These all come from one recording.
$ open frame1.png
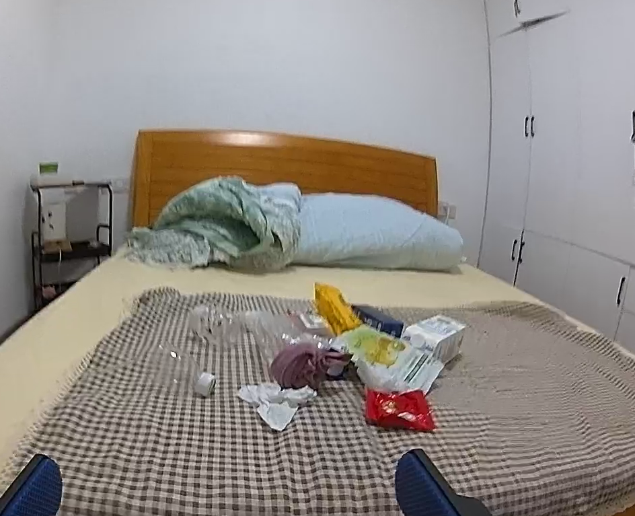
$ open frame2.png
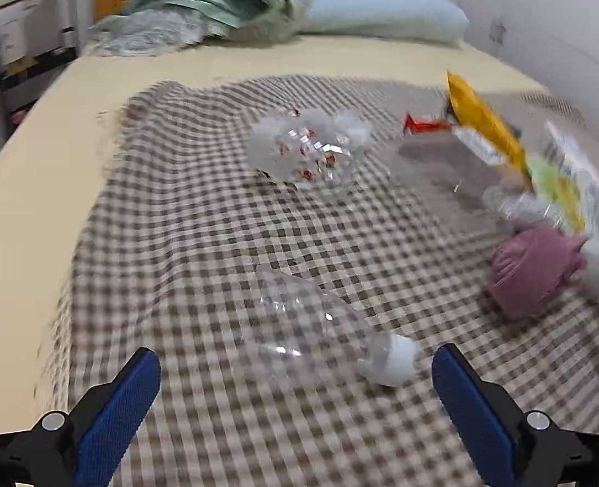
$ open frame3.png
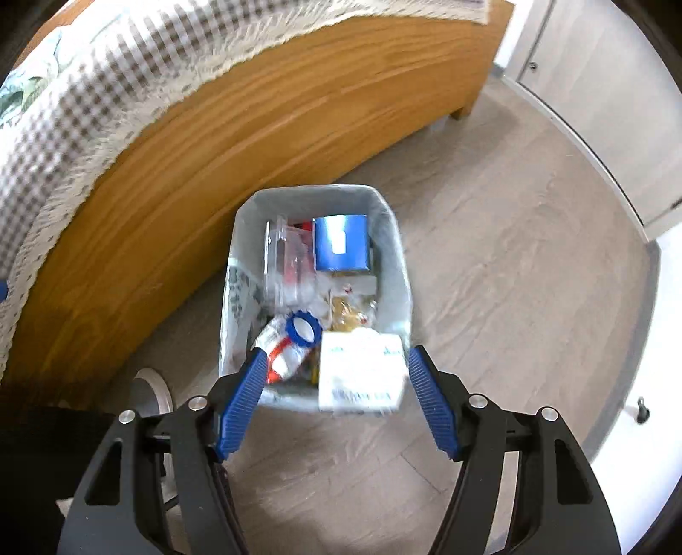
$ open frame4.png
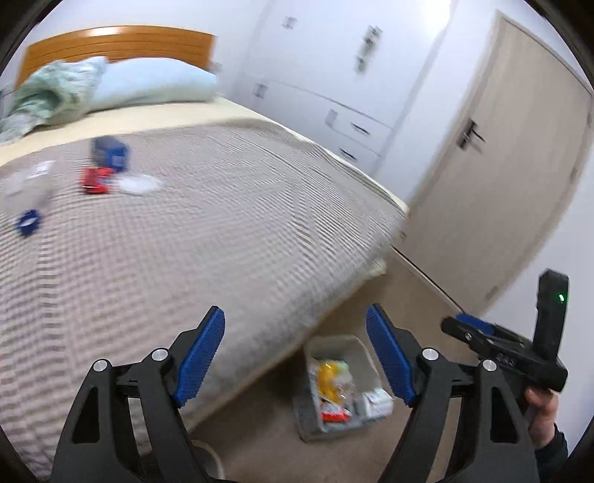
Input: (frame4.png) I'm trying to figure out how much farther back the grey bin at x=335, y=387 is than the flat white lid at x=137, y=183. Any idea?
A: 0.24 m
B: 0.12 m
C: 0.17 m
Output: A: 0.24 m
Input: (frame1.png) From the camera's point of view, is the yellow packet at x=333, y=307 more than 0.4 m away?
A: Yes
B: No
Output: A: Yes
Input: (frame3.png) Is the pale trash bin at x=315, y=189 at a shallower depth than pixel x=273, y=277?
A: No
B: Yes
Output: B: Yes
